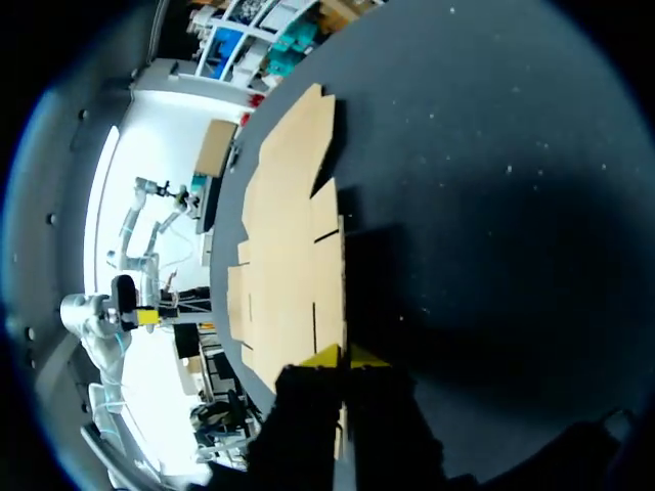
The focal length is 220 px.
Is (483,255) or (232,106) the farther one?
(232,106)

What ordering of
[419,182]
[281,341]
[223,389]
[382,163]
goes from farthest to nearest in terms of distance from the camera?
[223,389] > [281,341] > [382,163] > [419,182]

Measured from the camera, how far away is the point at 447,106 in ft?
0.314

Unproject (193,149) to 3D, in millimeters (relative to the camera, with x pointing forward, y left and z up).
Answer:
(2250, 2186, 1658)

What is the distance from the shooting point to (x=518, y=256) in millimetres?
73

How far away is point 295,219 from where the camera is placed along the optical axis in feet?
0.627

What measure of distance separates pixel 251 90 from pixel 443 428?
376.5 cm

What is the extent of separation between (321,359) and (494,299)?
0.275ft

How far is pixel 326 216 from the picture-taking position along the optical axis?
0.145 m

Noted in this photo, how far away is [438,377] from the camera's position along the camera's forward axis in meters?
0.097

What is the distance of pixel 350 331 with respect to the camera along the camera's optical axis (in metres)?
0.148

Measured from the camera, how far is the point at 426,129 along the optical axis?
108mm

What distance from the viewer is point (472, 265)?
0.090 m

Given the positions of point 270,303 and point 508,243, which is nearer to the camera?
point 508,243

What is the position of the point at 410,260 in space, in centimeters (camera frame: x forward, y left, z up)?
(11.7, -3.8, 0.1)

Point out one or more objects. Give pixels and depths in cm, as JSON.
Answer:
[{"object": "cardboard", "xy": [292, 246], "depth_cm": 19.3}]

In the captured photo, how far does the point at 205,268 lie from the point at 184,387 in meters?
2.018

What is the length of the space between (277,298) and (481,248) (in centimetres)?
18.8
